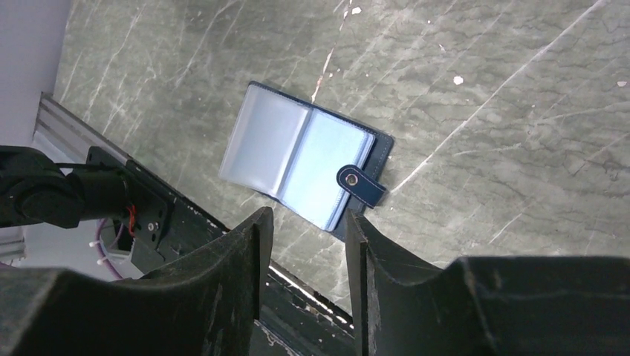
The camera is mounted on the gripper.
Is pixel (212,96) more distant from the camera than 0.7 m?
no

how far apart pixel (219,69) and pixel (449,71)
I'd say 0.250 m.

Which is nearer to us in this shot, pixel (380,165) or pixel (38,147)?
pixel (380,165)

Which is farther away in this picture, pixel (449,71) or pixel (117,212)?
Pixel (117,212) is farther.

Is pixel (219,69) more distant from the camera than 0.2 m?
yes

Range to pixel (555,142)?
Pixel (555,142) sits about 0.221 m away.

